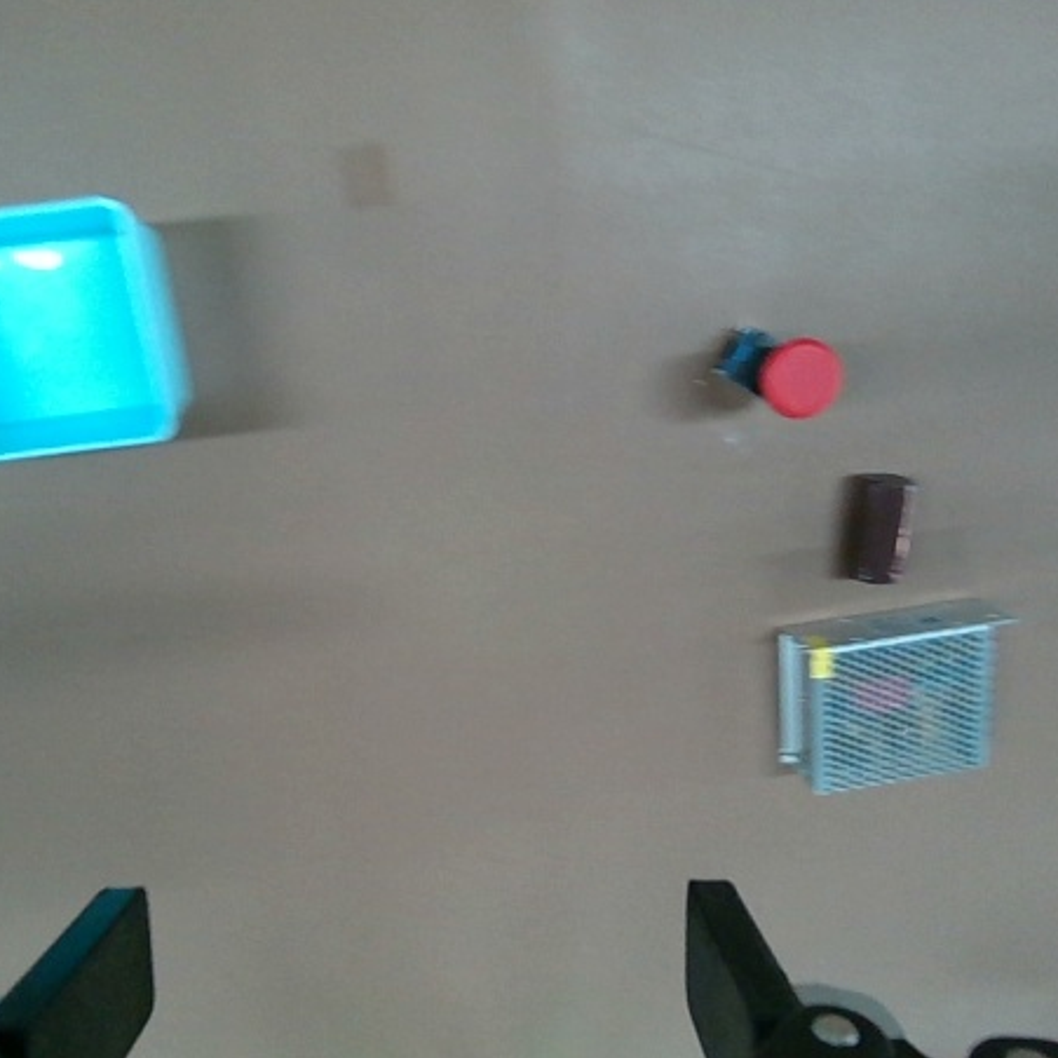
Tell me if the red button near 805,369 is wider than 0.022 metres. yes
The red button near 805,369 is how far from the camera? 42.9 centimetres
